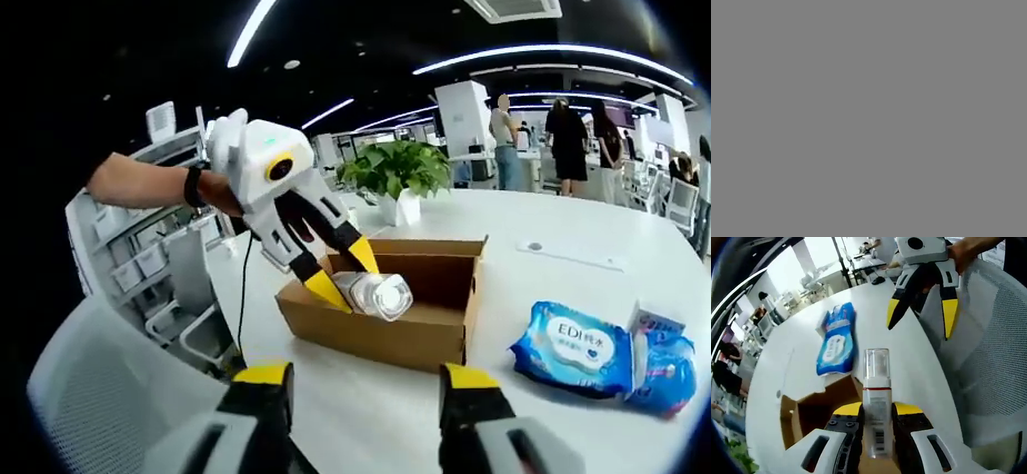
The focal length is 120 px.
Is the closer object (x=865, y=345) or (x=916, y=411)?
(x=916, y=411)

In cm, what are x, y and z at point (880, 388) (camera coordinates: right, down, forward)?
(1.0, 3.1, 10.3)

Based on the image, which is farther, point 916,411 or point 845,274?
point 845,274

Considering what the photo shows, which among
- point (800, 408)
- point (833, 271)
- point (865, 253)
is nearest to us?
point (800, 408)

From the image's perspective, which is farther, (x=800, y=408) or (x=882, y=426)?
(x=800, y=408)

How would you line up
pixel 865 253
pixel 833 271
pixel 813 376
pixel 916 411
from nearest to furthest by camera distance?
1. pixel 916 411
2. pixel 813 376
3. pixel 865 253
4. pixel 833 271

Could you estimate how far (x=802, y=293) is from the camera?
3357 millimetres

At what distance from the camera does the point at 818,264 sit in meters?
3.123

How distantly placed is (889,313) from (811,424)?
11.00 inches

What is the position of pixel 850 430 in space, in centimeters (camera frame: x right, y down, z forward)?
(-1.3, 5.0, 6.6)

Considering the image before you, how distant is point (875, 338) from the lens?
367mm

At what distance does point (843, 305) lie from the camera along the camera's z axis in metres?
0.440

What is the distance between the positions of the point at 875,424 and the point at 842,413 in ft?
0.104

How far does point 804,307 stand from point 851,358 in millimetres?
3831

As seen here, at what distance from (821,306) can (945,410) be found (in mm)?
809

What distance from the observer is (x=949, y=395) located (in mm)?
206

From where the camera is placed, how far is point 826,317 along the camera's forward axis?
1.434 feet

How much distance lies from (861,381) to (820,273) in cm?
435.0

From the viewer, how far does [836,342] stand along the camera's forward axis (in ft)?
1.176

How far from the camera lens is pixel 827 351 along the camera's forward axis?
34.9cm

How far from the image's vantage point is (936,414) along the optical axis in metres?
0.196

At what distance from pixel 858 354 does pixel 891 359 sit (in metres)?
0.105

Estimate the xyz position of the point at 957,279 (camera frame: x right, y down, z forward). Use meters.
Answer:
(0.107, -0.094, 0.088)
